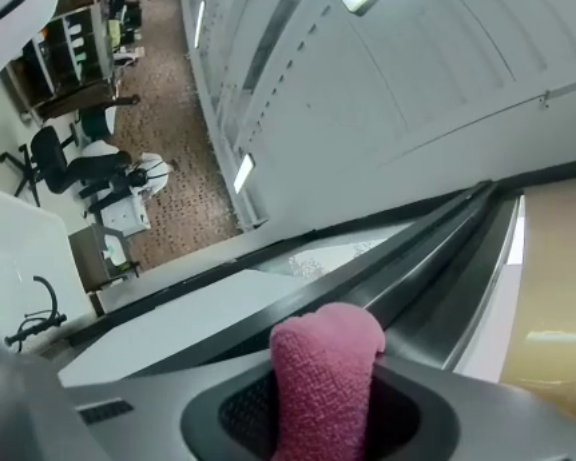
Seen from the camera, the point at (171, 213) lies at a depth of 3.8 meters.
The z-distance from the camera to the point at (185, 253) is 3.8 meters.
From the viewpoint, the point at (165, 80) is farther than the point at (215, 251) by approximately 1.4 meters.
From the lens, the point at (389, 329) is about 0.2 meters away.
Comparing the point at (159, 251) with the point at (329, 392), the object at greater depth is the point at (159, 251).
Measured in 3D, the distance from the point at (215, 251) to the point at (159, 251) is 1.7 meters.
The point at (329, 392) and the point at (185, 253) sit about 4.3 meters from each other.
